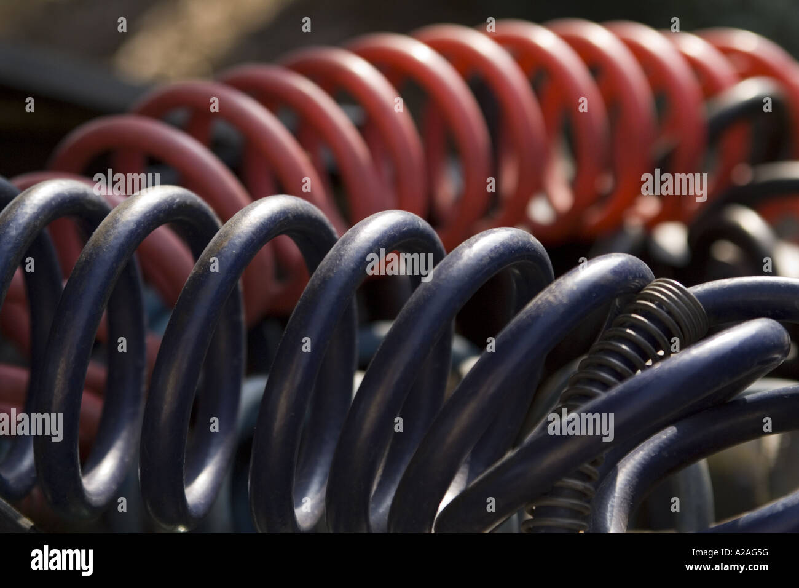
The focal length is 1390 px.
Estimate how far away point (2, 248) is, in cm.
40.8
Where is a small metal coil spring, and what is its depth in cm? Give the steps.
Position in the image: (610, 367)
Edge pixels: (538, 531), (675, 281)
Size in pixels = √((675 - 538)² + (531 - 281)²) = 285 px
Physical size ≈ 8.0 cm
Distance = focal length × physical size / size in pixels = 1390 × 8.0 / 285 = 39.0 cm
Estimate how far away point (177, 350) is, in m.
0.408
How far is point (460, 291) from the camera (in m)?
0.395
